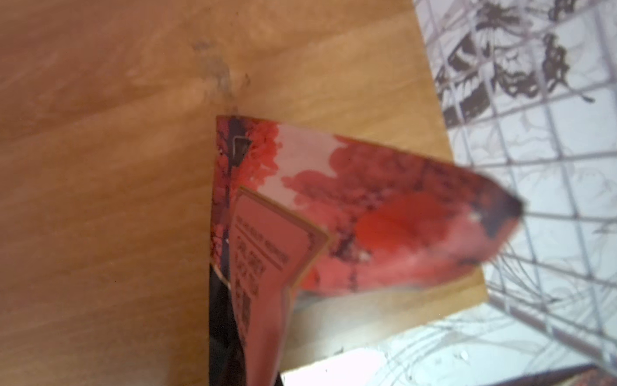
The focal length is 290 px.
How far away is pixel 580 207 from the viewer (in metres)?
0.129

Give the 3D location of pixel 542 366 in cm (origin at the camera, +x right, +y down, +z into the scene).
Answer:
(8.5, 6.1, 13.0)

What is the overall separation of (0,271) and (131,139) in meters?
0.052

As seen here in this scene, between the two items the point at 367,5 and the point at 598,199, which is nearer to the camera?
the point at 367,5

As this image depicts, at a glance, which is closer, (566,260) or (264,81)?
(264,81)

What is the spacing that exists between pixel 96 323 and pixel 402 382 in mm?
107

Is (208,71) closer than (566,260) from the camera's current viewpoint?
Yes

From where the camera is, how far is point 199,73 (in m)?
0.084

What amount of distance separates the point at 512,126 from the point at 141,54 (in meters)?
0.128

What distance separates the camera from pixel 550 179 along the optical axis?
0.125m

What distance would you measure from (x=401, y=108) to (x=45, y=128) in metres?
0.107

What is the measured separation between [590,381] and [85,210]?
0.620 feet

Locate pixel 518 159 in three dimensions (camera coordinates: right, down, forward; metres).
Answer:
(0.073, -0.011, 0.122)

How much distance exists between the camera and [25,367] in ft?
0.234

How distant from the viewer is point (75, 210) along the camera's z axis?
2.93 inches

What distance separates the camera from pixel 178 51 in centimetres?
8.2

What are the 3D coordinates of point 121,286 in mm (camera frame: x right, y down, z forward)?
(-55, 26, 77)

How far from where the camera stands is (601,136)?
0.423 feet

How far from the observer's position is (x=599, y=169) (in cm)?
13.0

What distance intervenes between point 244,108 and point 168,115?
0.023 m

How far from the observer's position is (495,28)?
0.117 m
